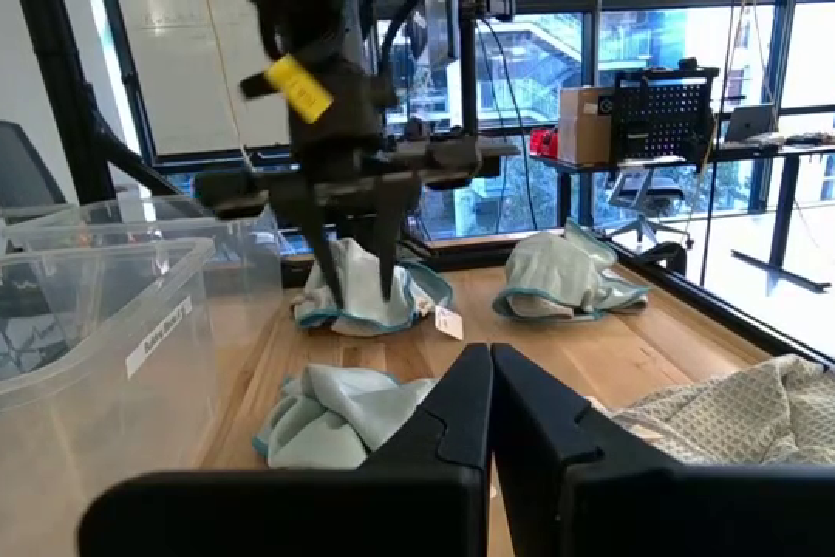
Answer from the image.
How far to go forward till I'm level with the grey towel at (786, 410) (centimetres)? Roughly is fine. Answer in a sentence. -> The approach depth from the fingertips to the grey towel at (786, 410) is about 19 cm.
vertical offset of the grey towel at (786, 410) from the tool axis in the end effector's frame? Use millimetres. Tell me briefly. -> You'd move 149 mm down.
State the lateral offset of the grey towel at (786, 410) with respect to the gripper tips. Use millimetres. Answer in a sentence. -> Measured sideways from the fingers, the position of the grey towel at (786, 410) is 221 mm right.
